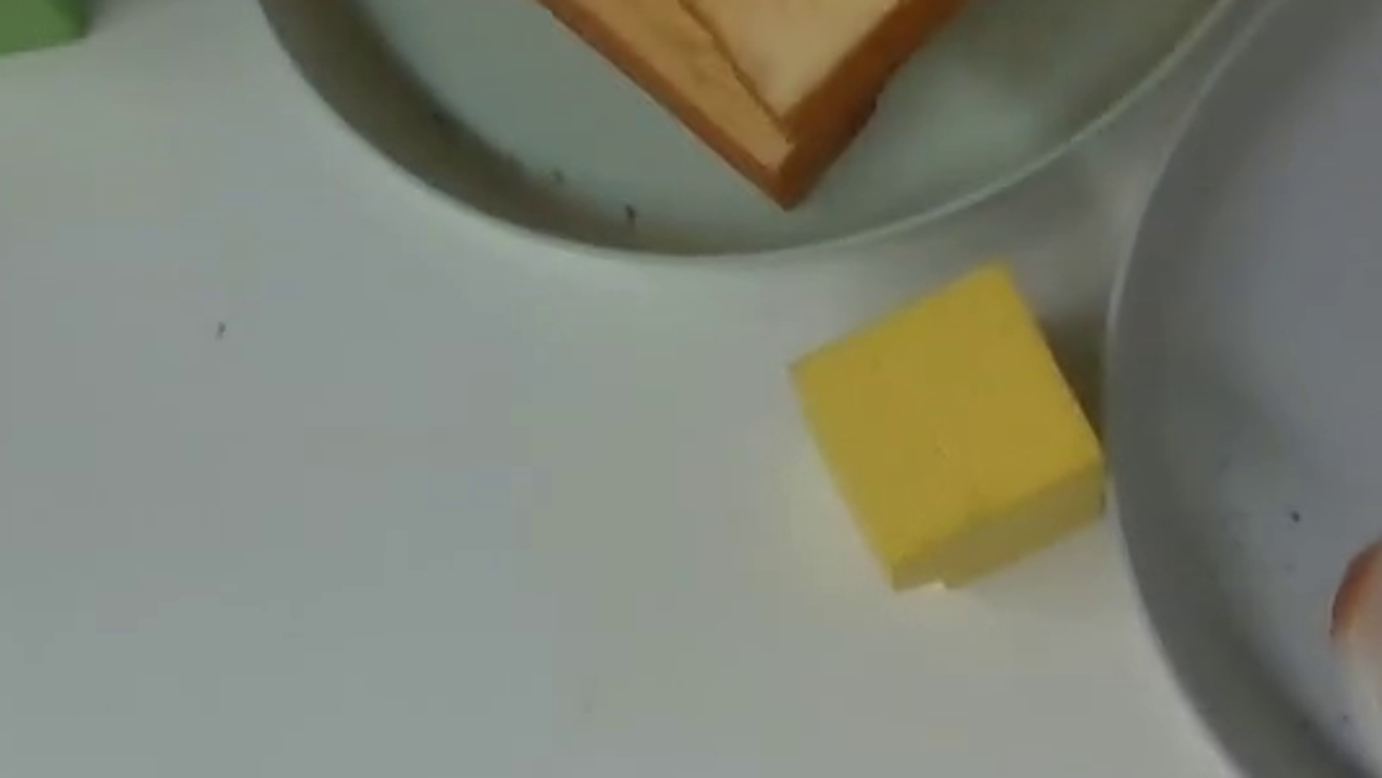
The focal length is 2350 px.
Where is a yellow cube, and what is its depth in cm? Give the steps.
Location: (950, 424)
Opposite edges: (892, 314), (1013, 557)
Span in the image = √((1013 − 892)² + (557 − 314)²) = 271 px
True span ≈ 4.3 cm
Depth = focal length × true span ÷ span in the image = 2350 × 4.3 ÷ 271 = 37.3 cm
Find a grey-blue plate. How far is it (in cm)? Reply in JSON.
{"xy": [1365, 377], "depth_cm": 36.6}
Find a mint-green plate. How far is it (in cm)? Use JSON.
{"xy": [431, 47], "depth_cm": 41.8}
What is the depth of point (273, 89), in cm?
42.8
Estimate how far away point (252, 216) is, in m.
0.424
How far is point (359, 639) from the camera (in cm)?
40.5
